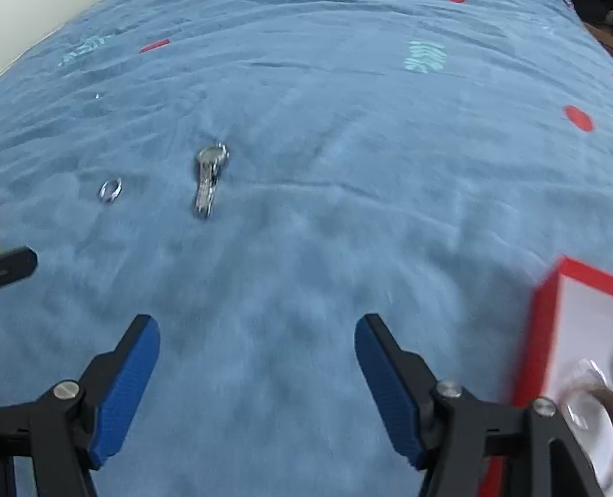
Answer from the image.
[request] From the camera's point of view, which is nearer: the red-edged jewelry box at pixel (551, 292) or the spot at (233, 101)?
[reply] red-edged jewelry box at pixel (551, 292)
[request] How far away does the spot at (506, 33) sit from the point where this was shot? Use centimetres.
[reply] 41.9
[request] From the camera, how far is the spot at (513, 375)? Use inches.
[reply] 6.3
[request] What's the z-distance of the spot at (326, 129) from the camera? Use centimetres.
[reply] 26.8
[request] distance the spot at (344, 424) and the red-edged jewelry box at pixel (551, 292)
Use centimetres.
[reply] 13.4
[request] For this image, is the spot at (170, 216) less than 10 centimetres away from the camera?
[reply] Nope.
